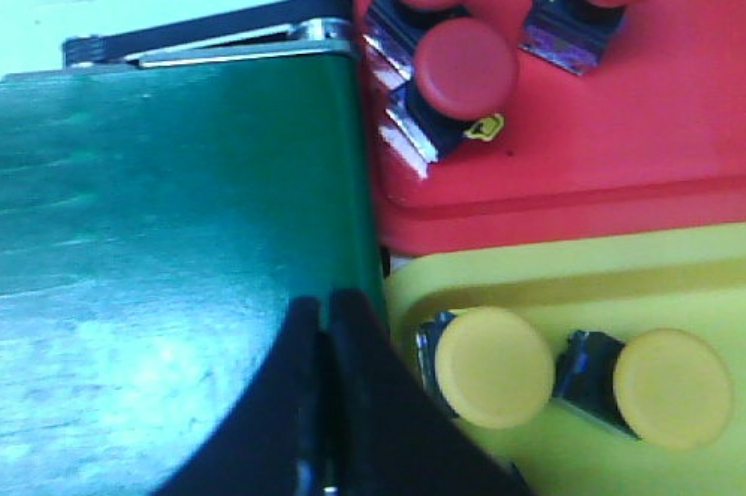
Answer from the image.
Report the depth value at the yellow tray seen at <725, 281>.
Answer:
Around 31.7 centimeters.
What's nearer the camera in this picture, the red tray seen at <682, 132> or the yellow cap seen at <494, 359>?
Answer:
The yellow cap.
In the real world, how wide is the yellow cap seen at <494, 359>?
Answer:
Around 3.8 centimeters.
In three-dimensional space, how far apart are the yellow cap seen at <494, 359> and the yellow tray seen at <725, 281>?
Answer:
Around 14.2 centimeters.
